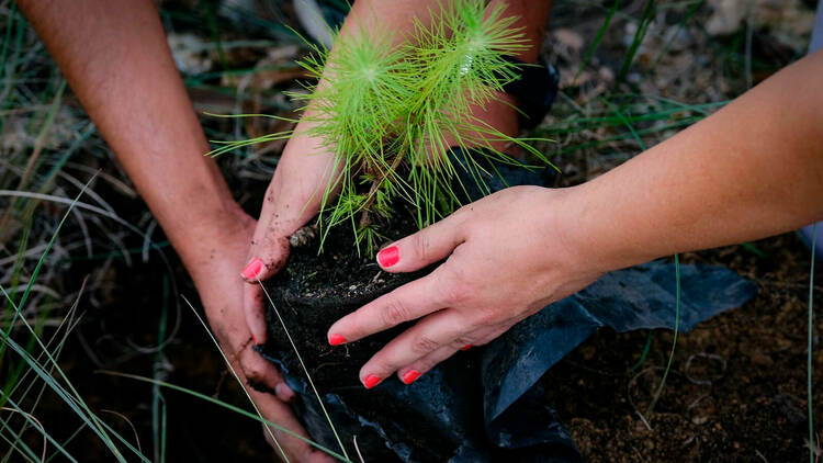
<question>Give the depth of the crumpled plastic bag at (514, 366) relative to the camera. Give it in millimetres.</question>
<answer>about 373 mm</answer>
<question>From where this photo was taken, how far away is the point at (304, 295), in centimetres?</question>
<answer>about 36 cm</answer>
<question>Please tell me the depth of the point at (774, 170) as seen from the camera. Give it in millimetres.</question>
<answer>about 241 mm</answer>
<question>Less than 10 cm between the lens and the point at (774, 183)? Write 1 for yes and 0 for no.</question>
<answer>0</answer>
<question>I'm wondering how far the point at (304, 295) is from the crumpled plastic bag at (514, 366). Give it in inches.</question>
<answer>about 5 in</answer>
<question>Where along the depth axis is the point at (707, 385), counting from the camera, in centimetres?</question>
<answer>about 44 cm</answer>
